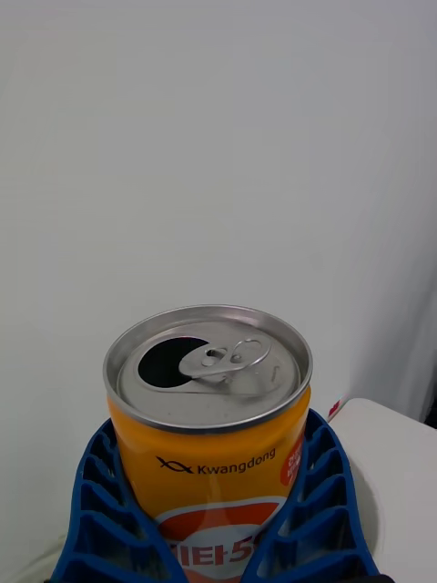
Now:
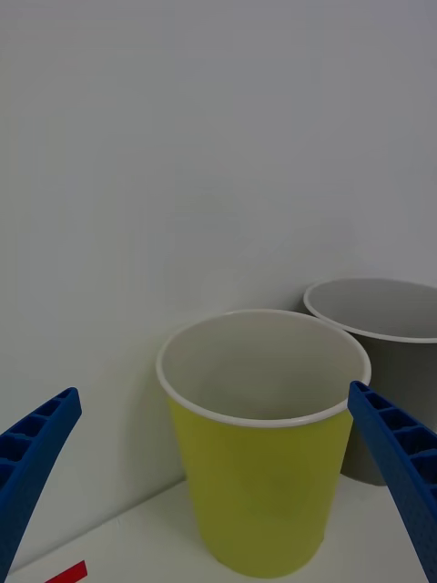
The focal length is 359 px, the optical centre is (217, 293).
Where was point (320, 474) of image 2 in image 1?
out of view
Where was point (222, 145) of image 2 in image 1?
out of view
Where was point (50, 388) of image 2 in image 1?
out of view
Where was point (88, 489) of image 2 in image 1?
out of view
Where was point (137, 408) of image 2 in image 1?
out of view
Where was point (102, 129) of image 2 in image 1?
out of view
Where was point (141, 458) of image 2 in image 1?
out of view
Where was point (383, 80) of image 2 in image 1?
[241, 187]
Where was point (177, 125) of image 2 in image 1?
out of view
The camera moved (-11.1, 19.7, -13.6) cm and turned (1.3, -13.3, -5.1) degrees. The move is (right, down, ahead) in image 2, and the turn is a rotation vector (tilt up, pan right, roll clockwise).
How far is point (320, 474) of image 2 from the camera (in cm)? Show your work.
In image 1: out of view, so can't triangulate
Depth ≈ 31.7 cm
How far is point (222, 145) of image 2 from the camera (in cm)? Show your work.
In image 1: out of view, so can't triangulate
Depth ≈ 38.7 cm
